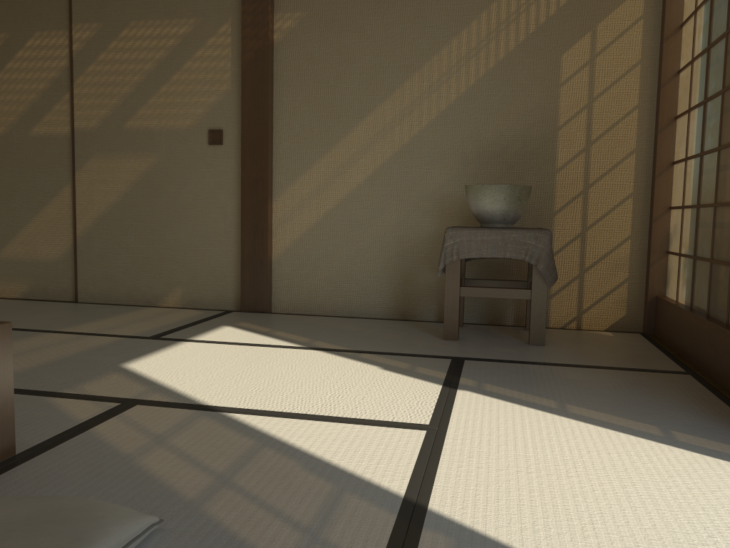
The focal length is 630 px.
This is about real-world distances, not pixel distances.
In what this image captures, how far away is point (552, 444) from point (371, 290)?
234 centimetres

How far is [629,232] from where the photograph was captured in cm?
370

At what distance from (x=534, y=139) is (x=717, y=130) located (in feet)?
3.61

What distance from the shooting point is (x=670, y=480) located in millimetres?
1567

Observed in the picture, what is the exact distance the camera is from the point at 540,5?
3699 mm

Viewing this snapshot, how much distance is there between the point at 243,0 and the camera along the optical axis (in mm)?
3990

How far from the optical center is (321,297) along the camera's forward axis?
13.5 feet

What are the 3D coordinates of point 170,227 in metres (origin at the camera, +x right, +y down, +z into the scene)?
(-1.33, -0.32, 4.31)

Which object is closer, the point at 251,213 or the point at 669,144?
the point at 669,144

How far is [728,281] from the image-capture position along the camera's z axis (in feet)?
8.67

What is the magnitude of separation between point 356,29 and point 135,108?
5.25ft

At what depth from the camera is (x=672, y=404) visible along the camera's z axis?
223cm

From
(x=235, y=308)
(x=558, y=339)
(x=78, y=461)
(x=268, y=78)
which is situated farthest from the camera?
(x=235, y=308)

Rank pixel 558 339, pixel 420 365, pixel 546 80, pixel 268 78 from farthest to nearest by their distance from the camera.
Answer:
1. pixel 268 78
2. pixel 546 80
3. pixel 558 339
4. pixel 420 365

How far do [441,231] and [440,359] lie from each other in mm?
1265

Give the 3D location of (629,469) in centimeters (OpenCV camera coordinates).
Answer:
(68, 50, 163)

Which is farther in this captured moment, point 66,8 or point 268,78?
point 66,8

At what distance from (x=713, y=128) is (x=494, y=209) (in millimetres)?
1061

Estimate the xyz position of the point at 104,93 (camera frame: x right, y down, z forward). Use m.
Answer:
(-1.79, -1.23, 4.33)

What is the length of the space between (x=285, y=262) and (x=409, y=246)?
83 centimetres

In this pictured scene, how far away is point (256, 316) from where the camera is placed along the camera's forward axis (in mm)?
3972

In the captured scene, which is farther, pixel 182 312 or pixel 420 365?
pixel 182 312

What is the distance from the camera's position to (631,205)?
145 inches
